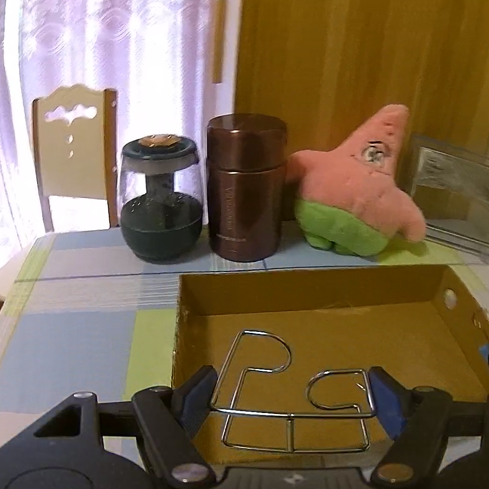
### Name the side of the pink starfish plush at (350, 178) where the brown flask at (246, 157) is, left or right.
left

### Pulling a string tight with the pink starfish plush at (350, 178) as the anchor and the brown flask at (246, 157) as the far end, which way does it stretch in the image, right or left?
left

